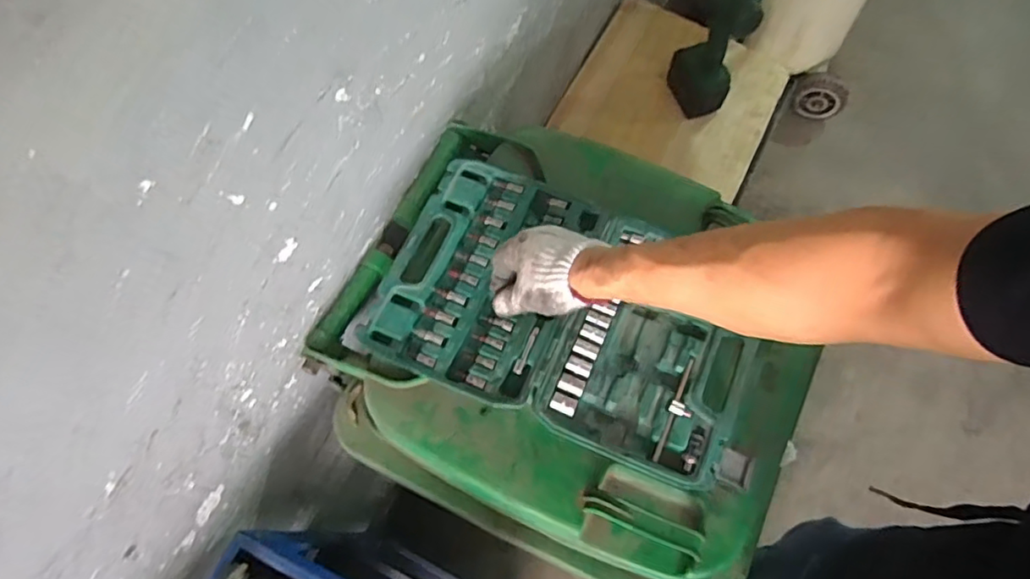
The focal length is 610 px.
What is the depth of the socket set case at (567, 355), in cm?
64.9
